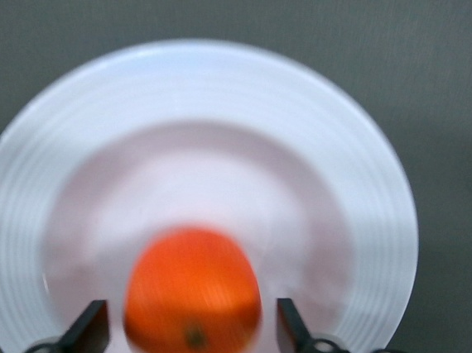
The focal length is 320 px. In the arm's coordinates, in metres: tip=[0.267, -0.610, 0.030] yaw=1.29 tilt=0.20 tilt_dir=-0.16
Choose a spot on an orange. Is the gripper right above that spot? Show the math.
Orange: pixel (192, 298)
Spot straight below the gripper: (193, 323)
Offset right in the image ≈ 0.001 m
Offset up in the image ≈ 0.027 m
Image right, in the arm's axes = (cos(yaw), sin(yaw)) = (cos(1.29), sin(1.29)) = (0.277, 0.961)
Image up, in the arm's axes = (-sin(yaw), cos(yaw)) = (-0.961, 0.277)
Move = offset right × image right + offset up × image up = 0.001 × (0.277, 0.961) + 0.027 × (-0.961, 0.277) = (-0.026, 0.008) m
New position = tip + move = (0.267, -0.610) + (-0.026, 0.008) = (0.241, -0.602) m
Distance to move = √((-0.026)² + 0.008²) = 0.027 m
Lined up (within 0.02 m)? 0.027 ≥ 0.02, so no
